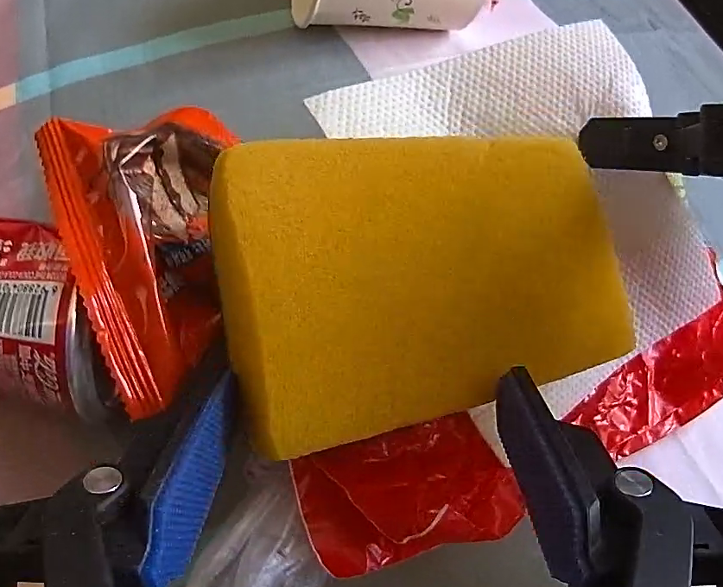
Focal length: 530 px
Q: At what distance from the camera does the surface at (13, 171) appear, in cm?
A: about 18.2 centimetres
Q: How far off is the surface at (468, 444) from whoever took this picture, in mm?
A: about 131 millimetres
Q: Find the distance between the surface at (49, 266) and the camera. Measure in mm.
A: about 121 millimetres
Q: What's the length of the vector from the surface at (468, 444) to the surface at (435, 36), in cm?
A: about 20.2 centimetres
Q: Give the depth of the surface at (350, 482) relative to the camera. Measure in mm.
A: about 119 millimetres
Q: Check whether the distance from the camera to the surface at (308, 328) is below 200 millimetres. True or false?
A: true
